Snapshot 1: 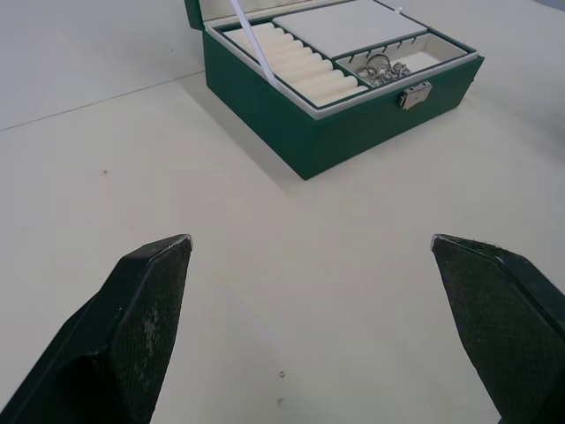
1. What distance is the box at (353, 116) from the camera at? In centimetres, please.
26.4
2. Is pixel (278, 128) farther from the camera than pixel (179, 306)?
yes
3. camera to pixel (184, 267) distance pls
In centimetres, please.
9.8
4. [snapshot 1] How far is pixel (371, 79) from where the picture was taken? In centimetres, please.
32.1
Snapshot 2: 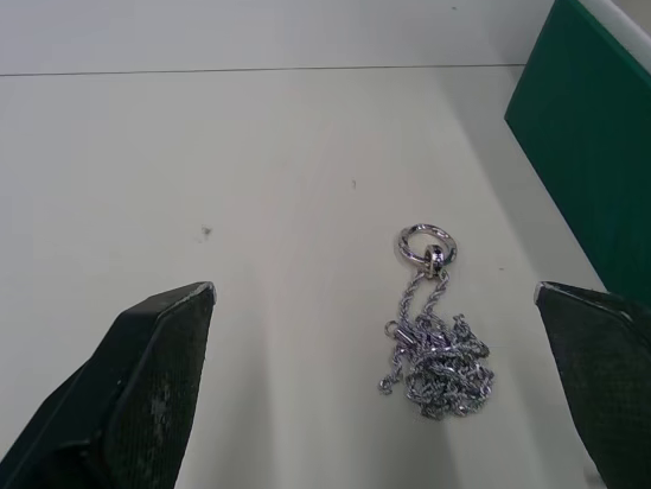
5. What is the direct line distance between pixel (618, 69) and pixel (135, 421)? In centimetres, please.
16.5
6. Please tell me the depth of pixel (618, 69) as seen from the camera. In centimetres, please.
14.5
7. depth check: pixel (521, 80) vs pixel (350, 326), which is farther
pixel (521, 80)
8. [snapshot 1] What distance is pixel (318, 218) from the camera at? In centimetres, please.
25.8
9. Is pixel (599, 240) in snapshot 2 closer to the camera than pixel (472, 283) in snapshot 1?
no
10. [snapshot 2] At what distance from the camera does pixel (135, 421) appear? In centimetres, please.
6.3
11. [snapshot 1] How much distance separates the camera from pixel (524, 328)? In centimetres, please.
6.4
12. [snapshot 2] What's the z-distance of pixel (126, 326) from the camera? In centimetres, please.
7.3
